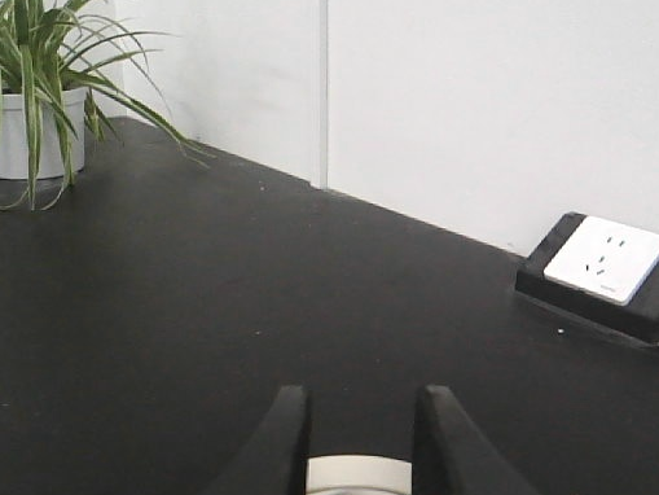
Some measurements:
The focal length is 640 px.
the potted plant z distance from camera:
930 mm
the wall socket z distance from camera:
612 mm
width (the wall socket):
86 mm
